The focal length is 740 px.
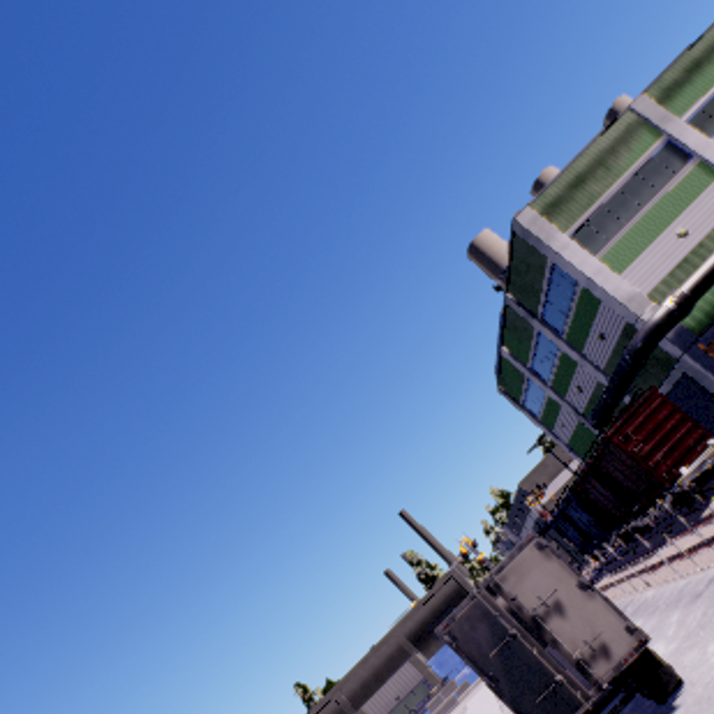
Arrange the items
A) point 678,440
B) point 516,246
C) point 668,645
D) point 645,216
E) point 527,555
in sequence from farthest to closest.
point 516,246
point 645,216
point 678,440
point 668,645
point 527,555

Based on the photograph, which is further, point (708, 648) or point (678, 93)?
point (678, 93)

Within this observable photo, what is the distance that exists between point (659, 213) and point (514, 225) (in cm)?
660

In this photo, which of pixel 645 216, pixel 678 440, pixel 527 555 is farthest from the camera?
pixel 645 216

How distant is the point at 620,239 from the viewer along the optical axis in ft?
115

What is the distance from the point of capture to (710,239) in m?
34.2

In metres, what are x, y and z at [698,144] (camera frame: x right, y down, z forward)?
(16.03, -9.62, 35.83)

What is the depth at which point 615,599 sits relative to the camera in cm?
3026

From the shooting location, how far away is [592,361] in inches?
1610

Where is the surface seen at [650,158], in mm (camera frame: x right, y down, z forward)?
(13951, -9094, 36271)

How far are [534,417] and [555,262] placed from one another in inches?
915

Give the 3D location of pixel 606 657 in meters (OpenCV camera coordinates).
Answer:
(4.55, 5.51, 12.77)

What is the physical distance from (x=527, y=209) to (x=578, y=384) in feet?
44.5

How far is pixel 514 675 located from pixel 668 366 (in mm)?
25326

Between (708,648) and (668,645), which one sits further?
(668,645)

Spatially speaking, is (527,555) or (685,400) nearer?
(527,555)

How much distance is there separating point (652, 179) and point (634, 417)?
1183 centimetres

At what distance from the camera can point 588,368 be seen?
136 feet

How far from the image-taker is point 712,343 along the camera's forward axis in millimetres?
29594

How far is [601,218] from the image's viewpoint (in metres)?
35.6

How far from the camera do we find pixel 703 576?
18.7m

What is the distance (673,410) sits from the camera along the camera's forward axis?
103 ft

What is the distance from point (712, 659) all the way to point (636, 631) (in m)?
1.83
